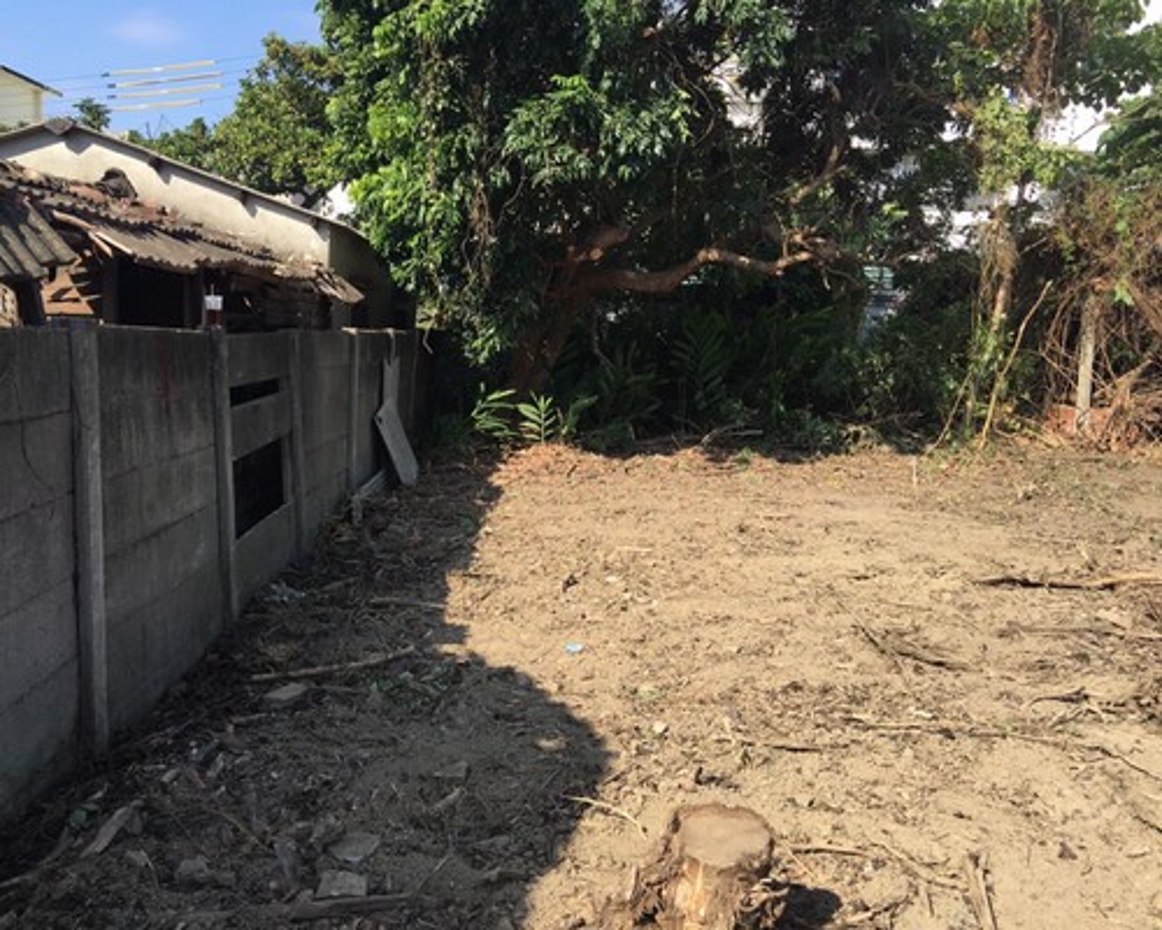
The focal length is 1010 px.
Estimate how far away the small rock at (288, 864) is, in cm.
303.7
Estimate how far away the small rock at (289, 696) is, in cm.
423.8
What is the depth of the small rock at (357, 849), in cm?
314.6
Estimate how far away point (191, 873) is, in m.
2.94
